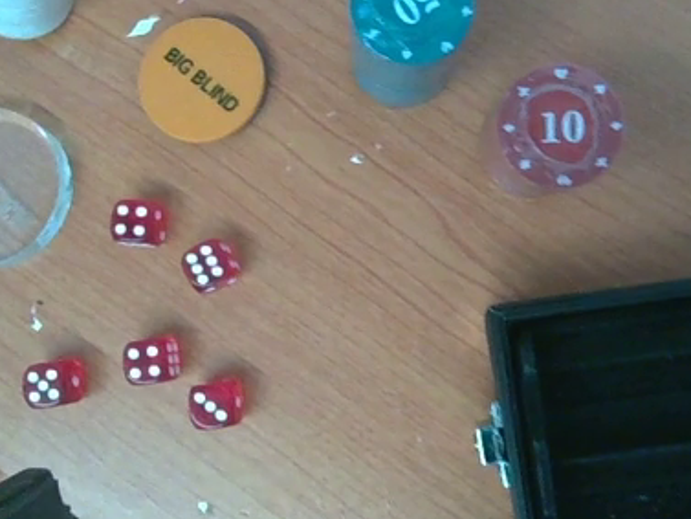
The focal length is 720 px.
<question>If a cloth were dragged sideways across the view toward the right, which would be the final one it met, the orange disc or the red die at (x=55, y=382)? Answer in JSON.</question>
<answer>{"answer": "the orange disc"}</answer>
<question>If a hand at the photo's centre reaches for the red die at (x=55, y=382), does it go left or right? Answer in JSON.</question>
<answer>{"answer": "left"}</answer>
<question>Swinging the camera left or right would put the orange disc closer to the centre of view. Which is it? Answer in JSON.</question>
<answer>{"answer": "left"}</answer>
